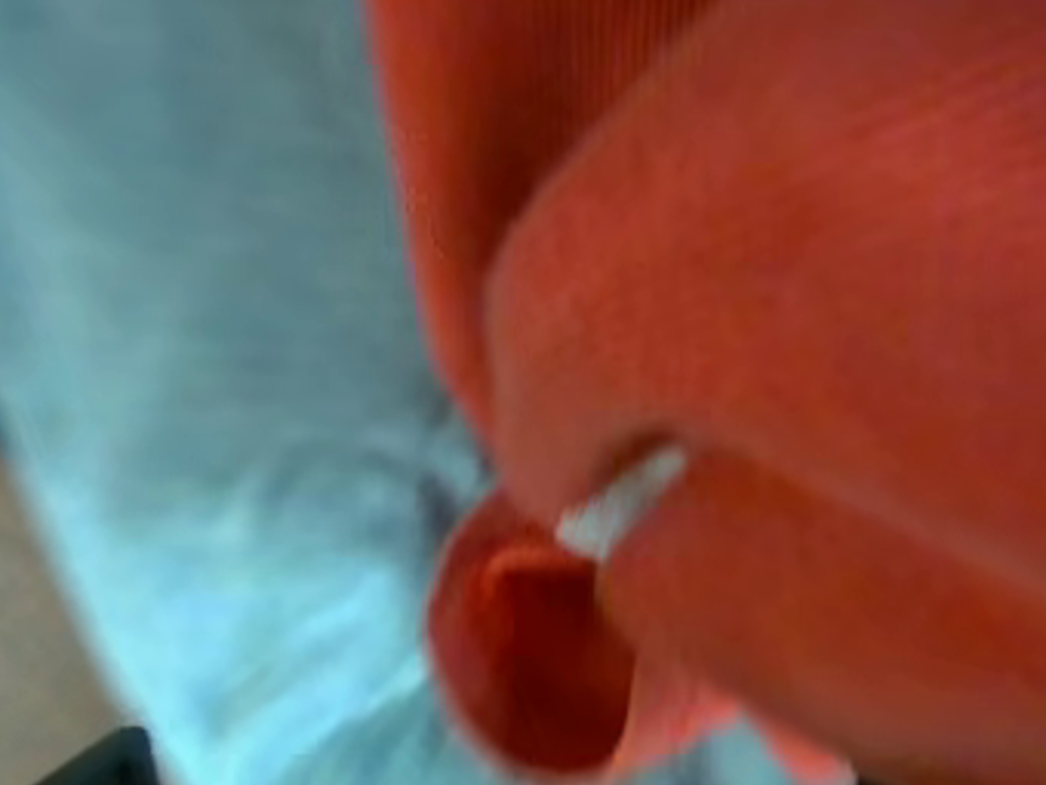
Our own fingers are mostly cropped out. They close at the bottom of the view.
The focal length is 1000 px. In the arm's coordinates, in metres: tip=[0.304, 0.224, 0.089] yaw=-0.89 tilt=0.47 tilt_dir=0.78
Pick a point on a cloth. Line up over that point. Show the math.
Cloth: at (106, 16)
Where the gripper would land: (516, 724)
Gap right in the image: about -0.040 m
Gap up in the image: about 0.073 m
Image right, in the arm's axes = (cos(yaw), sin(yaw)) = (cos(-0.89), sin(-0.89)) = (0.629, -0.777)
Image up, in the arm's axes = (-sin(yaw), cos(yaw)) = (0.777, 0.629)
Move = gap right * image right + gap up * image up = -0.040 * (0.629, -0.777) + 0.073 * (0.777, 0.629) = (0.032, 0.077) m
Target = tip + move = (0.304, 0.224) + (0.032, 0.077) = (0.336, 0.301) m
Length of the move = sqrt(0.032^2 + 0.077^2) = 0.083 m
Lined up already (within 0.02 m)? 0.083 >= 0.02, so no
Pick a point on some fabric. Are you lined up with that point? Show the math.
Fabric: at (949, 177)
Where the gripper would land: (516, 724)
Gap right in the image: about 0.028 m
Gap up in the image: about 0.049 m
Image right, in the arm's axes = (cos(yaw), sin(yaw)) = (cos(-0.89), sin(-0.89)) = (0.629, -0.777)
Image up, in the arm's axes = (-sin(yaw), cos(yaw)) = (0.777, 0.629)
Move = gap right * image right + gap up * image up = 0.028 * (0.629, -0.777) + 0.049 * (0.777, 0.629) = (0.056, 0.009) m
Target = tip + move = (0.304, 0.224) + (0.056, 0.009) = (0.360, 0.233) m
Length of the move = sqrt(0.056^2 + 0.009^2) = 0.057 m
Lined up (within 0.02 m)? 0.057 >= 0.02, so no
